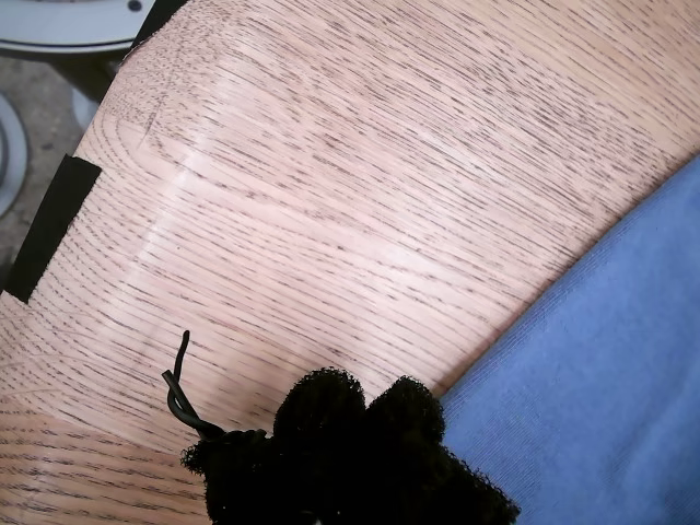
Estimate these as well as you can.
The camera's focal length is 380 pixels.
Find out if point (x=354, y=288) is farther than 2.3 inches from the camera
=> Yes.
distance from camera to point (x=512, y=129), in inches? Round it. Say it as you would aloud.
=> Five inches.
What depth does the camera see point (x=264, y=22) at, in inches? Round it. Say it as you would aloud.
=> Four inches.
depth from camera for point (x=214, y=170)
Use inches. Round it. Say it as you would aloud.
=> Four inches.
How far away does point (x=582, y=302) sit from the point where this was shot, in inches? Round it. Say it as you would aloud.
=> Five inches.
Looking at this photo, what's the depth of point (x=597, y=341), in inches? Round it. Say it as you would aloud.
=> Five inches.
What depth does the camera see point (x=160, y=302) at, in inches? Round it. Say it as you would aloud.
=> Four inches.
